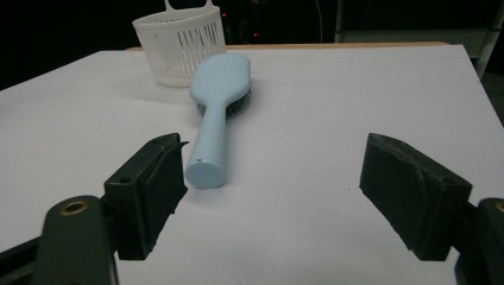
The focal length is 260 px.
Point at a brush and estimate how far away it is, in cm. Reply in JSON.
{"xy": [219, 90], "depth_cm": 27.9}
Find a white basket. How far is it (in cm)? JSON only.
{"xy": [181, 33], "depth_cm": 34.0}
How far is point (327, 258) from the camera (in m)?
0.150
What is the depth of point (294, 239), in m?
0.163
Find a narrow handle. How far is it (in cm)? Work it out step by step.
Pixel: (205, 169)
Opposite edges: (193, 147), (225, 147)
Size in the image = 225 - 193 = 32 px
Real size ≈ 2.6 cm
Depth = focal length · real size / size in the image = 260 · 2.6 / 32 = 21.1 cm
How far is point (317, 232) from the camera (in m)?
0.164
